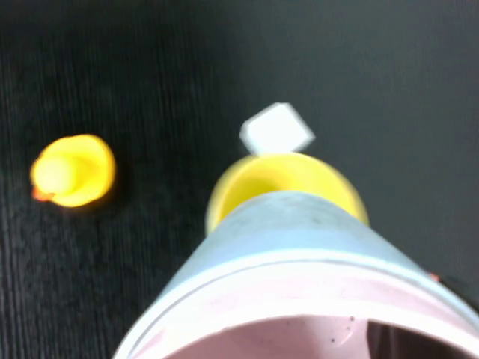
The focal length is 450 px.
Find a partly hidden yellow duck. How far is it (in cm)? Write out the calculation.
Position in the image: (73, 177)
Opposite edges: (69, 136), (76, 206)
Apparent size = sqrt((76 - 69)^2 + (206 - 136)^2) = 70 px
Real size: about 5.2 cm
Distance from the camera = focal length * real size / apparent size = 450 * 5.2 / 70 = 33.4 cm
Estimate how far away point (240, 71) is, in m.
0.372
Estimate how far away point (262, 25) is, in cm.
38.3
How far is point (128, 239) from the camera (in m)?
0.333
